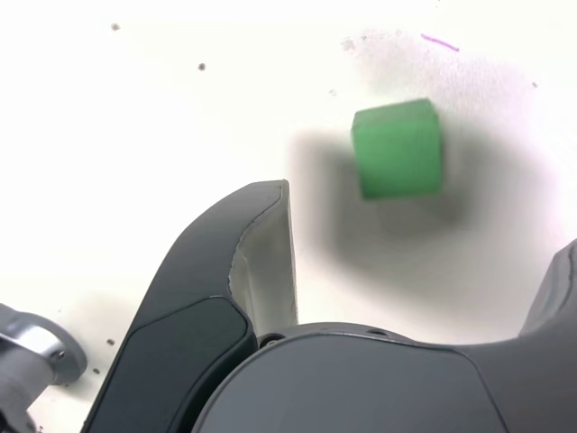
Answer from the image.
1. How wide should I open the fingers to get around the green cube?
4.0 cm
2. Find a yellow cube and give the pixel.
not in this picture
